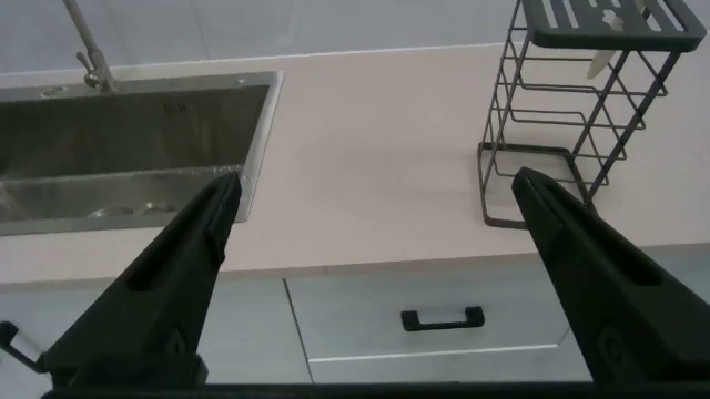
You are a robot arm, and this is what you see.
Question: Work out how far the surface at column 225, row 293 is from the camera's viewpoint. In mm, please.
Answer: ~380 millimeters.

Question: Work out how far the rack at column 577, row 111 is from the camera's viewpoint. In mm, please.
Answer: ~552 millimeters.

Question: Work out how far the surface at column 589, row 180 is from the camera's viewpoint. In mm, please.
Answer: ~428 millimeters.

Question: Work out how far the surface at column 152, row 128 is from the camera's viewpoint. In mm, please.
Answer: ~691 millimeters.

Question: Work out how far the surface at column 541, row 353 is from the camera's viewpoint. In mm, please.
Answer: ~526 millimeters.

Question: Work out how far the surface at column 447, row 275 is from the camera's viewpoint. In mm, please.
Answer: ~378 millimeters.

